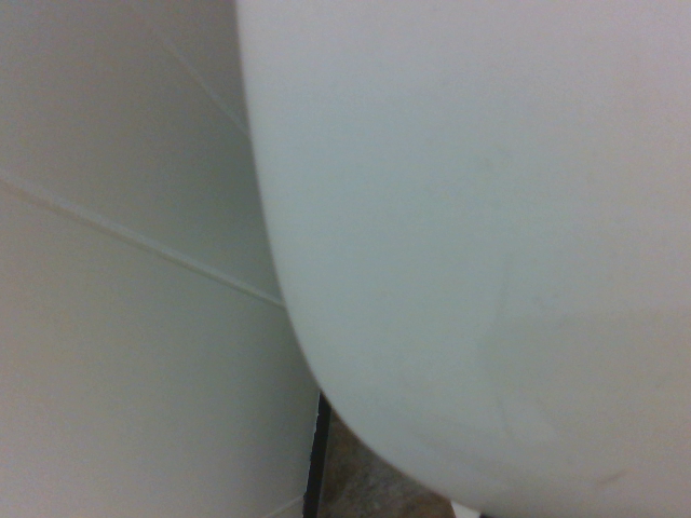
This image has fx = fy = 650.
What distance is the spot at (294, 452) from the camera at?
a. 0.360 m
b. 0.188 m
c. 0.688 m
c

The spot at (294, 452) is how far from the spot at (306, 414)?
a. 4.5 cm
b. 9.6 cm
a

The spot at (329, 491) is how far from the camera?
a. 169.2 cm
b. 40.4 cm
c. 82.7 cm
c

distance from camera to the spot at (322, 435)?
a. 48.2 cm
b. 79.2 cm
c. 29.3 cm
b

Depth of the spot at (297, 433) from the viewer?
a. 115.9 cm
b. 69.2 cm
b

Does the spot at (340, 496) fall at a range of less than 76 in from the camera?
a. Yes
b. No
a

